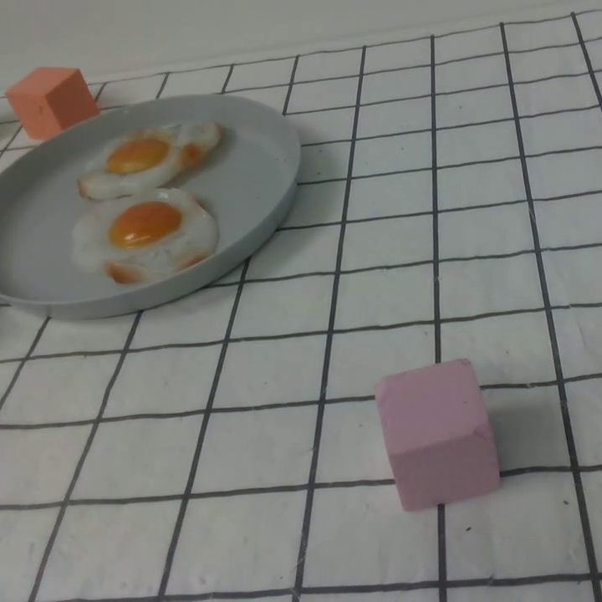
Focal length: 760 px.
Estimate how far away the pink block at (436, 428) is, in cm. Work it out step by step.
Actual size ≈ 4.8 cm
Endpoints: (421, 368), (455, 502)
Size in the image = √((455 − 421)² + (502 − 368)²) = 138 px
Distance from the camera = focal length × actual size ÷ size in the image = 760 × 4.8 ÷ 138 = 26.4 cm
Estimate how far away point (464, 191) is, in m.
0.397
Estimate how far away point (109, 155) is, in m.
0.463
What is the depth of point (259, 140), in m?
0.459
